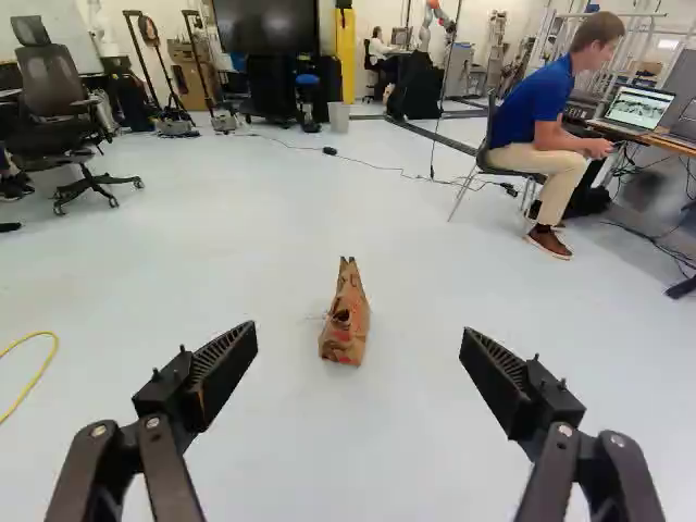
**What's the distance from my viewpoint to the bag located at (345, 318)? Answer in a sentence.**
From the lens, the bag located at (345, 318) is about 1.0 m away.

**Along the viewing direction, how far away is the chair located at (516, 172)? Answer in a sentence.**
Seen from the camera, the chair located at (516, 172) lies at a depth of 1.7 m.

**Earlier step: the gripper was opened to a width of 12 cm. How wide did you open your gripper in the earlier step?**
I opened the gripper to 12 cm.

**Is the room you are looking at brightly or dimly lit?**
Brightly lit

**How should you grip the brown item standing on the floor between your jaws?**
Gently, without crushing it

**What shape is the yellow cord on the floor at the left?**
A curved line

